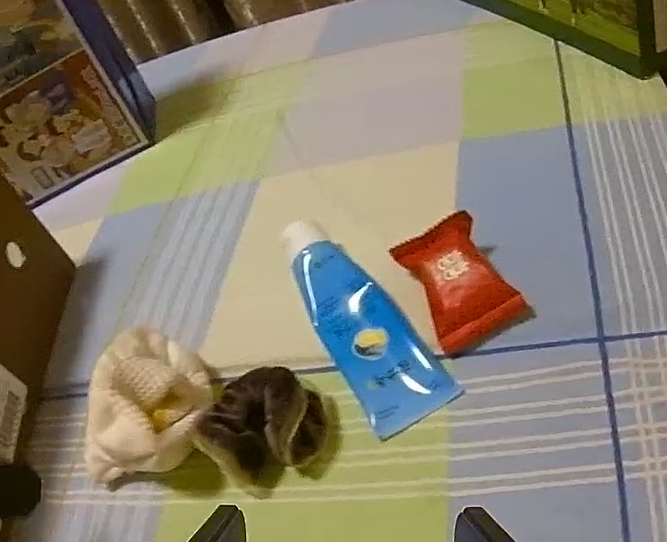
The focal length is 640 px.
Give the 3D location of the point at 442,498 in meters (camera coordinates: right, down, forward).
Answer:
(0.048, 0.099, 0.272)

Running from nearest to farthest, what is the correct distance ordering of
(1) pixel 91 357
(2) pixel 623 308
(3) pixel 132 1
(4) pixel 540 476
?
(4) pixel 540 476, (2) pixel 623 308, (1) pixel 91 357, (3) pixel 132 1

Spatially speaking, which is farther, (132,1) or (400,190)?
(132,1)

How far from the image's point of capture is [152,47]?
167.6 cm

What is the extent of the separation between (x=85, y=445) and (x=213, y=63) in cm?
46.0

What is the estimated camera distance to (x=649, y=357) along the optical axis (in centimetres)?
28.2

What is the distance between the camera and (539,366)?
0.300 m

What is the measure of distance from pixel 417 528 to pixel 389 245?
17.7 cm

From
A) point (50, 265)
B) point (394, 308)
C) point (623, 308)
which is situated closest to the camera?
point (623, 308)

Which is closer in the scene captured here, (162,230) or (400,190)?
(400,190)

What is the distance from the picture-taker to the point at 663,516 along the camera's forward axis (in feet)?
0.752

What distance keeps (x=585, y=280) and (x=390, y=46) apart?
32.4 centimetres

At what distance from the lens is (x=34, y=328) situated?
418mm

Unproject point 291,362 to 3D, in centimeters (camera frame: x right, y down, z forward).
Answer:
(-2.3, 5.0, 35.5)

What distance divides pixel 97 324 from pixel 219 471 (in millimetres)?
170

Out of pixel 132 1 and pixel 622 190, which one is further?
pixel 132 1

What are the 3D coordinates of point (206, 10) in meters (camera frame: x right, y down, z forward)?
(-0.333, -0.696, 1.613)

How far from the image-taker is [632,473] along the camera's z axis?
247 mm

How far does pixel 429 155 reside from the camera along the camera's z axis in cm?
43.7

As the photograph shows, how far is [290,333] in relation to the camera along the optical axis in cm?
36.9

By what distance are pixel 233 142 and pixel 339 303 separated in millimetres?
237

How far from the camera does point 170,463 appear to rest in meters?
0.300

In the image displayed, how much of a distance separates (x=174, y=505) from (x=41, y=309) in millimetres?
199
